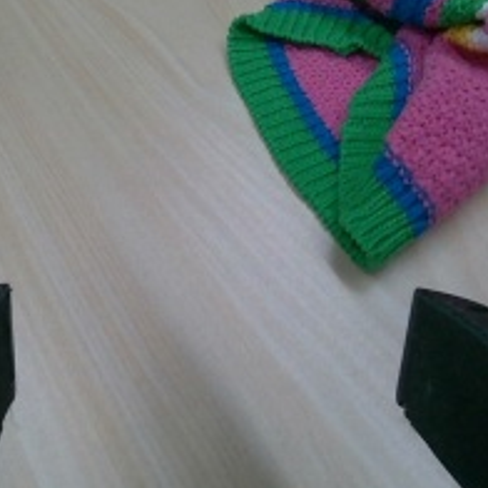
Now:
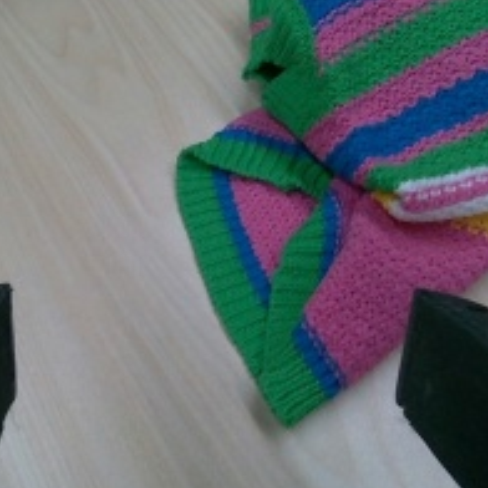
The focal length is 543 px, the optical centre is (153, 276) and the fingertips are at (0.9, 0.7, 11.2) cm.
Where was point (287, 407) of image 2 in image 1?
[372, 242]
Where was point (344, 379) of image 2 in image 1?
[433, 210]
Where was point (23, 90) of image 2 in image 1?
out of view
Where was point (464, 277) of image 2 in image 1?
out of view
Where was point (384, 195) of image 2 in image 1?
[462, 27]
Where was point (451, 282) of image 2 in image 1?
out of view
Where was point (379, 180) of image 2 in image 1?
[458, 7]
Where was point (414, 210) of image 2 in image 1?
out of view
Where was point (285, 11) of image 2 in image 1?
out of view
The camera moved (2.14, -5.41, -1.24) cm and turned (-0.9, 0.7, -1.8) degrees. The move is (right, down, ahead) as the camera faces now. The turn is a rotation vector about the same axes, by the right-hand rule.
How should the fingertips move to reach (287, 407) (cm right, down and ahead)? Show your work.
Match in image 1: (372, 242)
Lens distortion: small
With the camera's turn undone = (372, 242) rotated by (0.9, -0.7, 1.8) degrees = (366, 240)
Disparity in y = 240 - 407 = -167 px
Pixels from centre = 240 - 276 = -36 px
Depth = (focal length · move down - pixels from centre · move ahead) / disparity = (543 · (-5.41) - (-36) · (-1.24)) / (-167) = (-2937.63 - 44.64) / (-167) = -2982.27 / (-167) = 17.9 cm
Right of the camera = (x - centre x) · depth / focal length = (287 - 153) · 17.9 / 543 = 4.4 cm
Down from the camera = (y - centre y) · depth / focal length = (407 - 276) · 17.9 / 543 = 4.3 cm
Offset = (right, down, depth) - fingertips = (4.4, 4.3, 17.9) - (0.9, 0.7, 11.2) = (3.5, 3.6, 6.7) cm
Is that point where the fingertips would close? no
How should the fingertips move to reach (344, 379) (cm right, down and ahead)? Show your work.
Match in image 1: (433, 210)
Lens distortion: small
With the camera's turn undone = (433, 210) rotated by (0.9, -0.7, 1.8) degrees = (427, 210)
Disparity in y = 210 - 379 = -169 px
Pixels from centre = 210 - 276 = -66 px
Depth = (focal length · move down - pixels from centre · move ahead) / disparity = (543 · (-5.41) - (-66) · (-1.24)) / (-169) = (-2937.63 - 81.84) / (-169) = -3019.47 / (-169) = 17.9 cm
Right of the camera = (x - centre x) · depth / focal length = (344 - 153) · 17.9 / 543 = 6.3 cm
Down from the camera = (y - centre y) · depth / focal length = (379 - 276) · 17.9 / 543 = 3.4 cm
Offset = (right, down, depth) - fingertips = (6.3, 3.4, 17.9) - (0.9, 0.7, 11.2) = (5.4, 2.7, 6.7) cm
Is that point where the fingertips would close? no
